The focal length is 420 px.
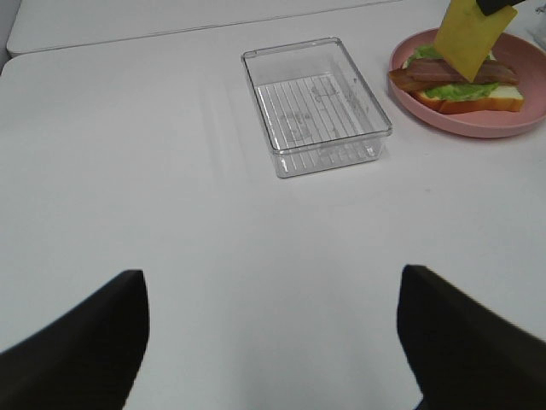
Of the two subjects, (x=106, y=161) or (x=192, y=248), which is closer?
(x=192, y=248)

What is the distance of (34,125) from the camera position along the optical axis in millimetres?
541

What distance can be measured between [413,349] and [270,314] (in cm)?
27.0

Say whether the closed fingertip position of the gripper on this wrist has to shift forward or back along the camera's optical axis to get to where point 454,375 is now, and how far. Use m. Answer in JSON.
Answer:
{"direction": "back", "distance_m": 0.030}

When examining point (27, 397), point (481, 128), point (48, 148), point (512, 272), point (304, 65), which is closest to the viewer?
point (27, 397)

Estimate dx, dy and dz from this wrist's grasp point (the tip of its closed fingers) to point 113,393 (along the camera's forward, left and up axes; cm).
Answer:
(-2.3, 3.6, -1.6)

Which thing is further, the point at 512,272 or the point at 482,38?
the point at 482,38

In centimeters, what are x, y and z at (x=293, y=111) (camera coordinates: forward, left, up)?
(54.6, -2.8, 9.7)

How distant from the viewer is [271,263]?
0.402 m

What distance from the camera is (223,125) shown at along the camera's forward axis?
0.531 m

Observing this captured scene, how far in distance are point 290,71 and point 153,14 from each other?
294 millimetres

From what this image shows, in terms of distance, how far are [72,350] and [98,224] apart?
387 mm

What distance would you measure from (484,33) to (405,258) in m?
0.257

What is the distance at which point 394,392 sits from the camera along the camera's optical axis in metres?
0.326

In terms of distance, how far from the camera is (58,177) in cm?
48.2

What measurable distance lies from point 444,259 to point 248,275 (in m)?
0.185

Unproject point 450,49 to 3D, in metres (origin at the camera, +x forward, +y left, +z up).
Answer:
(0.504, -0.212, 0.162)

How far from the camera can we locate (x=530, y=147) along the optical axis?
0.491 m

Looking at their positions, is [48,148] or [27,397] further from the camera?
[48,148]

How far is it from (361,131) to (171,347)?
32.2cm

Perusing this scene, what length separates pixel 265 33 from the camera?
0.667 meters

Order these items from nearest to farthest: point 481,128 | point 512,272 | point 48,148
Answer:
point 512,272
point 481,128
point 48,148

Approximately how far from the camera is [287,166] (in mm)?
467

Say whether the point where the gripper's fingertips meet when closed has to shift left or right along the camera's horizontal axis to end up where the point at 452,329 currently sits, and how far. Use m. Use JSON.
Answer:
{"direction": "right", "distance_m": 0.039}

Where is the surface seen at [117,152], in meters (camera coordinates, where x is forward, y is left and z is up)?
(0.505, 0.184, 0.040)

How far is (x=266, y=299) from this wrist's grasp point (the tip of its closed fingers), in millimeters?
267

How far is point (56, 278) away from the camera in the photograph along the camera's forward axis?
0.399 metres
